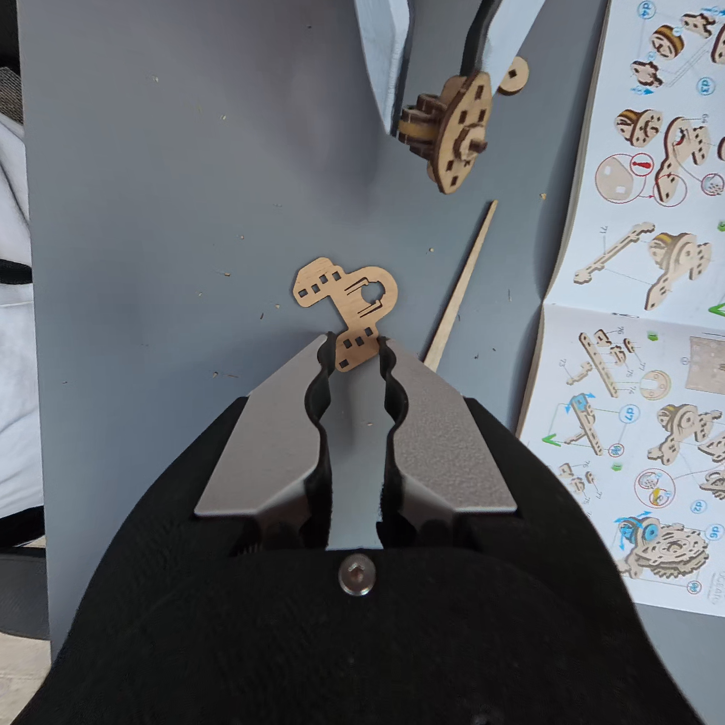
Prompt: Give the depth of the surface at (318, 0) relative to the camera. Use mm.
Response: 142 millimeters

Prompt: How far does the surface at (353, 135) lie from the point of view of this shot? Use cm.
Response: 14.8 centimeters

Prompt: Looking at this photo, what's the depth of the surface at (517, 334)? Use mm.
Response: 157 millimeters

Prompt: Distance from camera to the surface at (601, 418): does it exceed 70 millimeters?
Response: yes

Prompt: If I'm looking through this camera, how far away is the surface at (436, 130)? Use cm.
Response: 9.8 centimeters

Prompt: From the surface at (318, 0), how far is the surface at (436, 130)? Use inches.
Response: 4.4 inches

